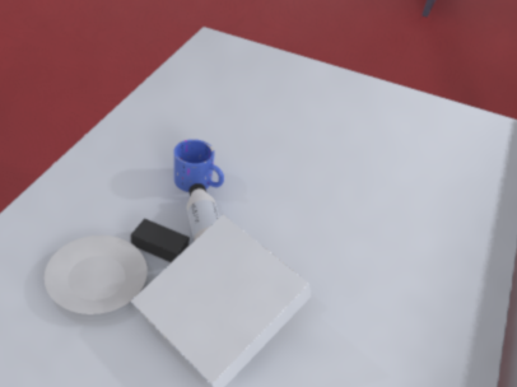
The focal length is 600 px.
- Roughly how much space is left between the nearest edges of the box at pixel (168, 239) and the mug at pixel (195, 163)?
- 11.3 centimeters
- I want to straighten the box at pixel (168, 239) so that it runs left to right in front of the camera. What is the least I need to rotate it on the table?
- 24 degrees
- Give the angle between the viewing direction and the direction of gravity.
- 47 degrees
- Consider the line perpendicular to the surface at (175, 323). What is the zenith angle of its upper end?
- 21 degrees
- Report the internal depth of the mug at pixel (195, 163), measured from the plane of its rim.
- 6.3 centimeters
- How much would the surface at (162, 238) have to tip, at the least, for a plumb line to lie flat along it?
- 89 degrees
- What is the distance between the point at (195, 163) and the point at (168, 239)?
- 15.3 centimeters
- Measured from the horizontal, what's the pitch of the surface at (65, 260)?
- 21 degrees
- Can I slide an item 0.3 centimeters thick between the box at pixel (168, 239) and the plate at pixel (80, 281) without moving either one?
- Yes
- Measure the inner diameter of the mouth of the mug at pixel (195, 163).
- 6.2 centimeters
